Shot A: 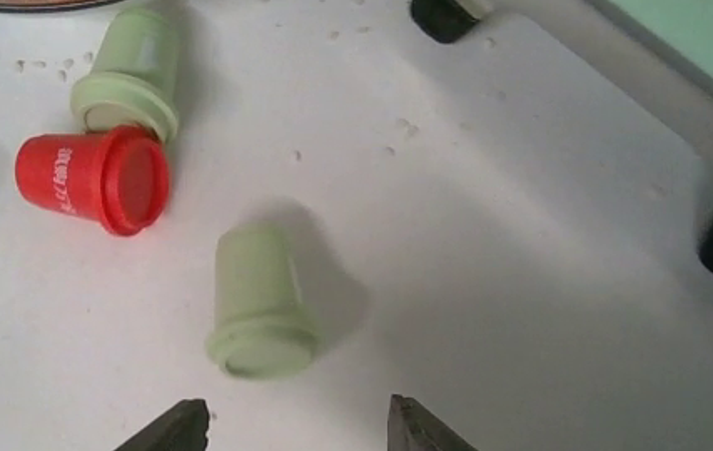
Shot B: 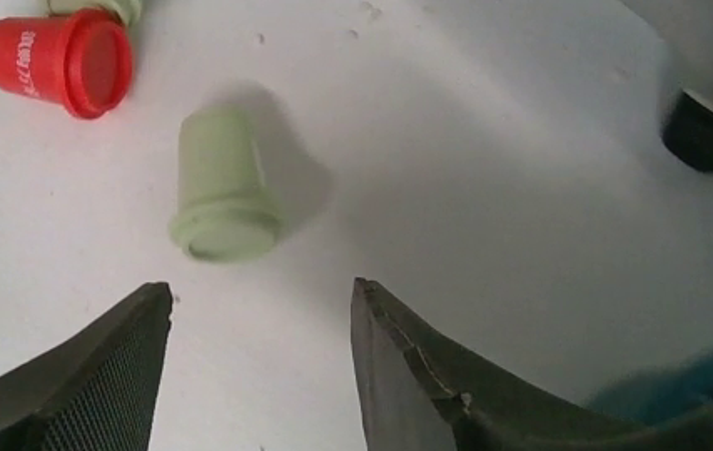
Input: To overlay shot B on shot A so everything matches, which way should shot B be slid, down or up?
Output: down
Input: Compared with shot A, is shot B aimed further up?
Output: no
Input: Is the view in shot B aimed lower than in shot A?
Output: yes
